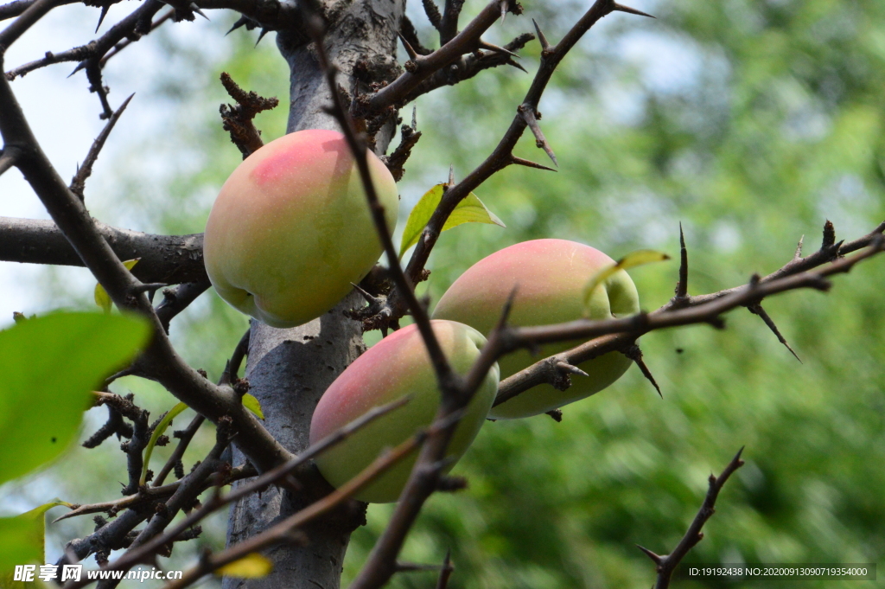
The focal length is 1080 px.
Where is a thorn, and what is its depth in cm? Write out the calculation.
Pixel: (683, 266)
Edges: (680, 221), (683, 297)
Size in the image = sqrt((683 - 680)**2 + (297 - 221)**2) = 76 px
True size ~ 2.7 cm
Distance = focal length * true size / size in the image = 1080 * 2.7 / 76 = 38.4 cm
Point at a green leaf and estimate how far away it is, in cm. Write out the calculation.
Pixel: (454, 220)
Edges: (405, 224), (485, 207)
Size in the image = sqrt((485 - 405)**2 + (224 - 207)**2) = 82 px
True size ~ 3.3 cm
Distance = focal length * true size / size in the image = 1080 * 3.3 / 82 = 43.5 cm
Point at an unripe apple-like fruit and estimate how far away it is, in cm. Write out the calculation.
Pixel: (543, 304)
Edges: (477, 262), (624, 372)
Size in the image = sqrt((624 - 477)**2 + (372 - 262)**2) = 184 px
True size ~ 7.5 cm
Distance = focal length * true size / size in the image = 1080 * 7.5 / 184 = 44.0 cm
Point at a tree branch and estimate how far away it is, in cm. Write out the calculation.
Pixel: (695, 526)
Edges: (654, 588), (742, 448)
Size in the image = sqrt((742 - 654)**2 + (588 - 448)**2) = 165 px
True size ~ 6.2 cm
Distance = focal length * true size / size in the image = 1080 * 6.2 / 165 = 40.6 cm
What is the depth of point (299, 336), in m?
0.472
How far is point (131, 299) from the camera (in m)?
0.310
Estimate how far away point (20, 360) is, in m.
0.214
